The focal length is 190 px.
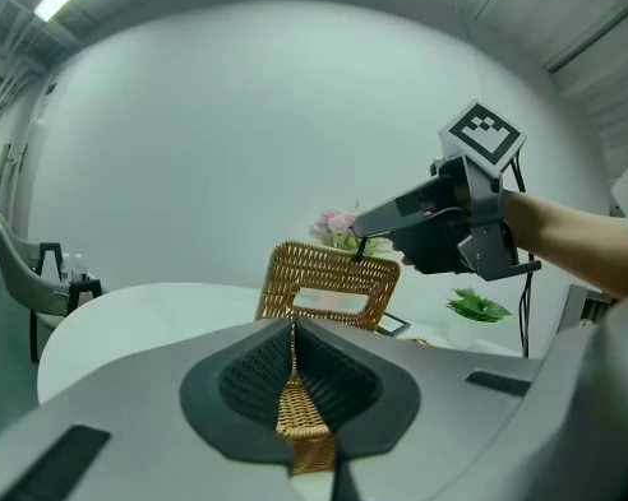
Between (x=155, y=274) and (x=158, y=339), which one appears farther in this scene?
(x=155, y=274)

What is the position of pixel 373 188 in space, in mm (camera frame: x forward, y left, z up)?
(651, -213, 217)

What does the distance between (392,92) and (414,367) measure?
918 millimetres

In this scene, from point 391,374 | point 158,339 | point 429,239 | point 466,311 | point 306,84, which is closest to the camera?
point 391,374

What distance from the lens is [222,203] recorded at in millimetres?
647

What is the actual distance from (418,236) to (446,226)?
30mm

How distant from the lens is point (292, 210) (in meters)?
0.65

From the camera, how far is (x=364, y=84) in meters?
0.61

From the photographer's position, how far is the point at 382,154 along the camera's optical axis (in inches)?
25.14

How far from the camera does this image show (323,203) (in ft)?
2.14

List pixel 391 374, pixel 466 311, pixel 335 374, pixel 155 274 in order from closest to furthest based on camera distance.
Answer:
pixel 391 374 → pixel 335 374 → pixel 466 311 → pixel 155 274

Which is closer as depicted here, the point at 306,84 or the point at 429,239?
the point at 429,239

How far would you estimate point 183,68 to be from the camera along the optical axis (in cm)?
57.1

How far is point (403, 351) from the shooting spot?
2.79 inches

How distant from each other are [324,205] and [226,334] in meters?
0.61

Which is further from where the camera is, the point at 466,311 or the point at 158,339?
the point at 466,311

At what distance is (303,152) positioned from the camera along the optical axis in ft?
2.08

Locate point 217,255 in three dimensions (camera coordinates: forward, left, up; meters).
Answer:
(0.666, 0.356, -0.025)

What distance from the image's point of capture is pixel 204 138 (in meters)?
0.62

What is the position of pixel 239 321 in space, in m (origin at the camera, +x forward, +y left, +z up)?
(0.410, 0.165, -0.165)

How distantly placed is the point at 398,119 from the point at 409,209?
69.6 centimetres

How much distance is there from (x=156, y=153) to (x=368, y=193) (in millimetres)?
909

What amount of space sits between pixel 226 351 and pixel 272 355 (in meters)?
0.03
